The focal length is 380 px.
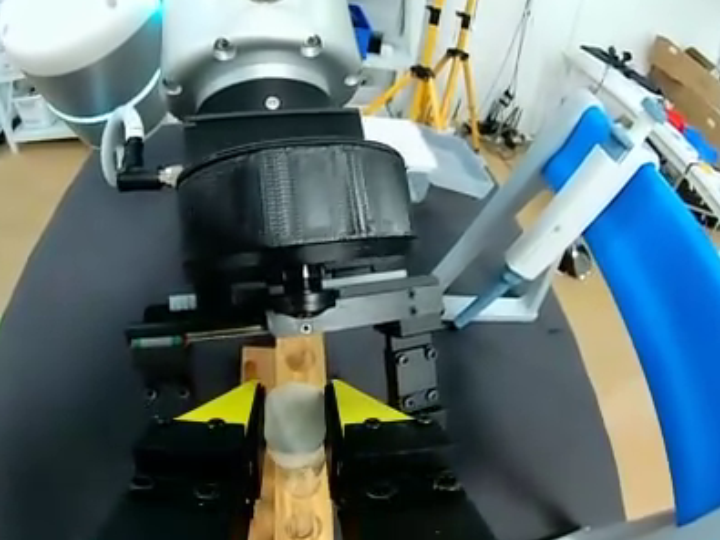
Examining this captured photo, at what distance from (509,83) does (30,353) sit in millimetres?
2763

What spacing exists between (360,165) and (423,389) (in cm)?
11.8

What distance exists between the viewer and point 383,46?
64.63 inches

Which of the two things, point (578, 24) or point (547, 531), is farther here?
point (578, 24)

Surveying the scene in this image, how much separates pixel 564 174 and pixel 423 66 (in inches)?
60.23

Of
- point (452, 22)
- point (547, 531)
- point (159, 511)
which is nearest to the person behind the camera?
point (159, 511)

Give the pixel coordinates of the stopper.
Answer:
[290, 427]

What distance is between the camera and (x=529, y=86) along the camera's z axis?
2302mm

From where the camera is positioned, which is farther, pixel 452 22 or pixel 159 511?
pixel 452 22

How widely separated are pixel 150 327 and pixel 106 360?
0.808 feet

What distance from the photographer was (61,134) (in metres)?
1.574

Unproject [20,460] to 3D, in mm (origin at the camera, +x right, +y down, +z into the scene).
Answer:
(-300, 189, 217)

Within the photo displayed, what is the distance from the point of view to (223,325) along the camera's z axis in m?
0.148

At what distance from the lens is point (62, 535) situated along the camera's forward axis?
0.191m

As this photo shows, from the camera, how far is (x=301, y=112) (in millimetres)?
135

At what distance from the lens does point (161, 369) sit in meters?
0.136

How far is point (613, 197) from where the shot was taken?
0.663ft

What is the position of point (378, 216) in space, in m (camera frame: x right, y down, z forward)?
(0.004, -0.012, 0.088)
